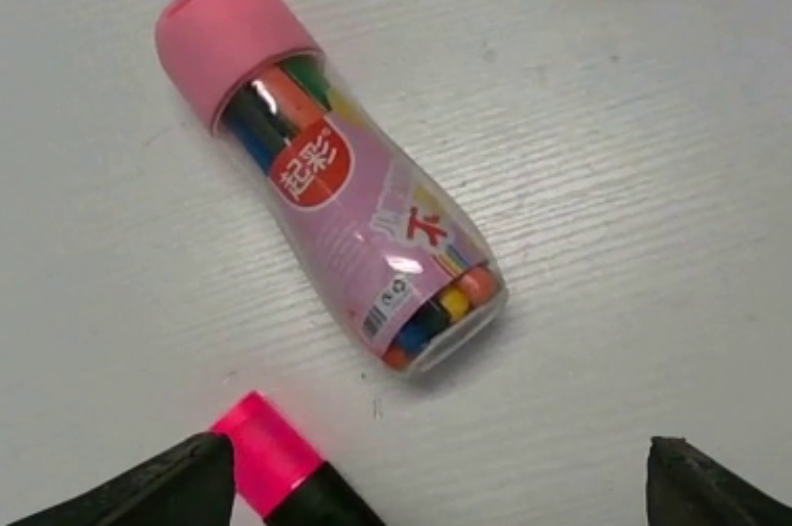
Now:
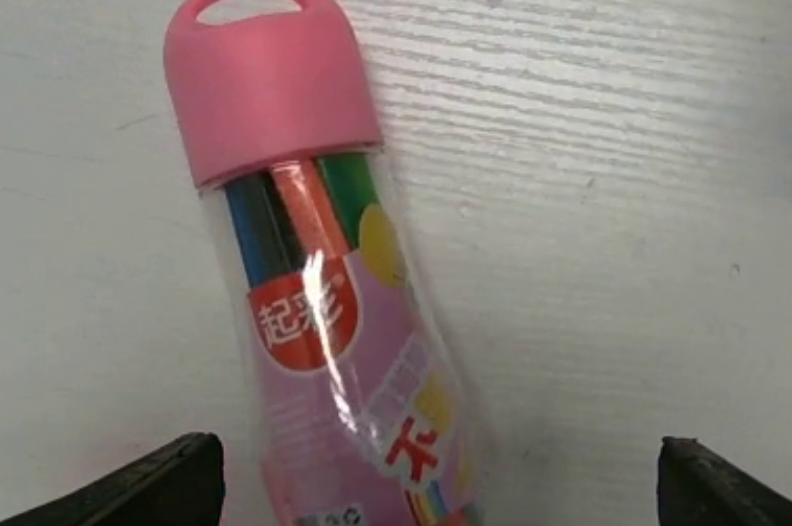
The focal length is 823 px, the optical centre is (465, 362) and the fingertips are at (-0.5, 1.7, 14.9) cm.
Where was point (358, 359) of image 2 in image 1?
[360, 175]
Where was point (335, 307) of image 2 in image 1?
[330, 150]
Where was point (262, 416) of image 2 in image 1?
[310, 257]
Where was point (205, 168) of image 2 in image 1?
[209, 104]
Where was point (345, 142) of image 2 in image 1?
[294, 48]
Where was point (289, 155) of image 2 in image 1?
[260, 66]
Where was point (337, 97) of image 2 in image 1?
[277, 19]
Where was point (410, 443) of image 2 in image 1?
[420, 222]
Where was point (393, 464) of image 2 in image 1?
[414, 238]
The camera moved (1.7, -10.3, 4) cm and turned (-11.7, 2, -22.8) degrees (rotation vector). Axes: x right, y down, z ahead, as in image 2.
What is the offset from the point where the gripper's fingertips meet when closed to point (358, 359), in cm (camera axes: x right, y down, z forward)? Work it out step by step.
Match in image 1: (360, 175)
Lens distortion: small
Corrected for the turn = (360, 175) rotated by (11.7, -2, 22.8) degrees = (444, -45)
Disparity in y = -45 - 359 = -404 px
Pixels from centre = -45 - 362 = -407 px
Depth = (focal length × move down - pixels from centre × move ahead) / disparity = (823 × (-10.3) - (-407) × 4) / (-404) = (-8476.9 - (-1628)) / (-404) = -6848.9 / (-404) = 17.0 cm
Right of the camera = (x - centre x) × depth / focal length = (358 - 465) × 17.0 / 823 = -2.2 cm
Down from the camera = (y - centre y) × depth / focal length = (359 - 362) × 17.0 / 823 = -0.1 cm
From the fingertips = (right, down, depth) - fingertips = (-2.2, -0.1, 17.0) - (-0.5, 1.7, 14.9) = (-1.7, -1.8, 2.1) cm
Is that point where the fingertips would close? no
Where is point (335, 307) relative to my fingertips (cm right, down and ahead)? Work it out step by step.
Match in image 1: (330, 150)
Lens distortion: small
Corrected for the turn = (330, 150) rotated by (11.7, -2, 22.8) degrees = (425, -86)
Disparity in y = -86 - 307 = -393 px
Pixels from centre = -86 - 362 = -448 px
Depth = (focal length × move down - pixels from centre × move ahead) / disparity = (823 × (-10.3) - (-448) × 4) / (-393) = (-8476.9 - (-1792)) / (-393) = -6684.9 / (-393) = 17.0 cm
Right of the camera = (x - centre x) × depth / focal length = (335 - 465) × 17.0 / 823 = -2.7 cm
Down from the camera = (y - centre y) × depth / focal length = (307 - 362) × 17.0 / 823 = -1.1 cm
From the fingertips = (right, down, depth) - fingertips = (-2.7, -1.1, 17.0) - (-0.5, 1.7, 14.9) = (-2.2, -2.8, 2.1) cm
Is that point where the fingertips would close? no
